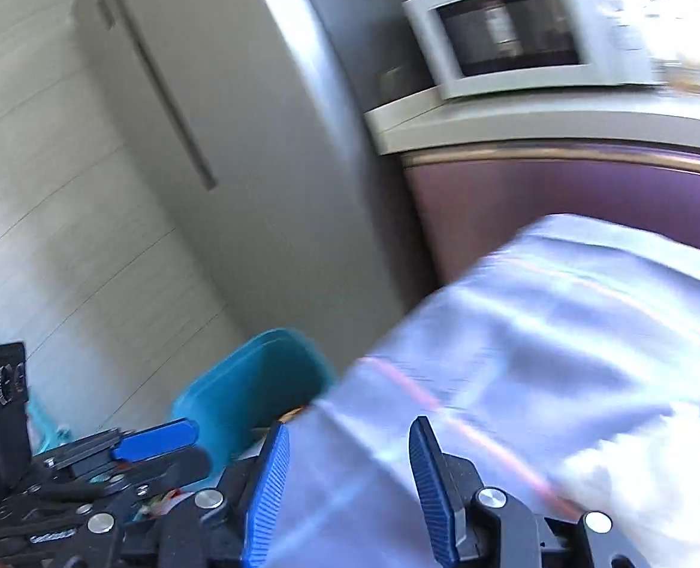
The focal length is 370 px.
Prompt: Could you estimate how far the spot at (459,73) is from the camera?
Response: 657 mm

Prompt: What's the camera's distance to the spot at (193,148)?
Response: 881 mm

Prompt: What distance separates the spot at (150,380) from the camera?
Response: 1279 mm

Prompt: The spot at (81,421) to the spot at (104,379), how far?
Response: 200 mm

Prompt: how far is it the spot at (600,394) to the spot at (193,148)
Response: 1003 mm

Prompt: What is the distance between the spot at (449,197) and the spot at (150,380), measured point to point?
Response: 1278 mm

